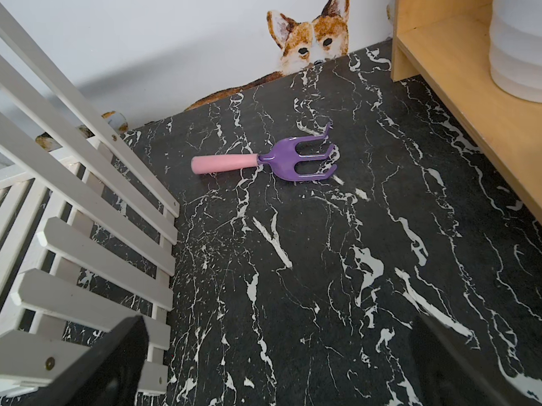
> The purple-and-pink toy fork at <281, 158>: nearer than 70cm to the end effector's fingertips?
Yes
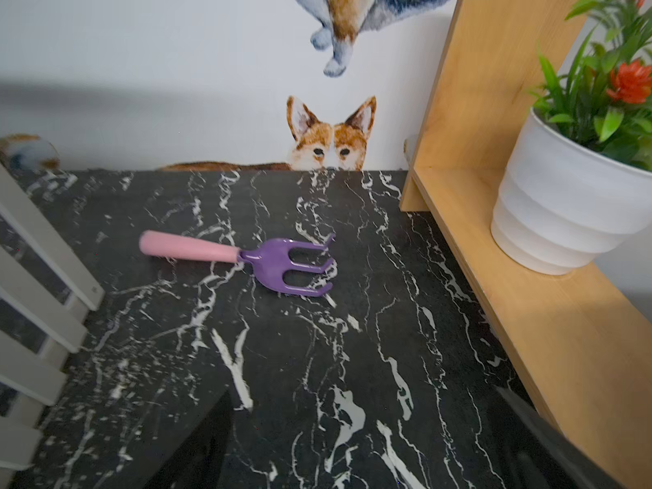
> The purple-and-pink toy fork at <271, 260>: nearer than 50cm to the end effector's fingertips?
Yes
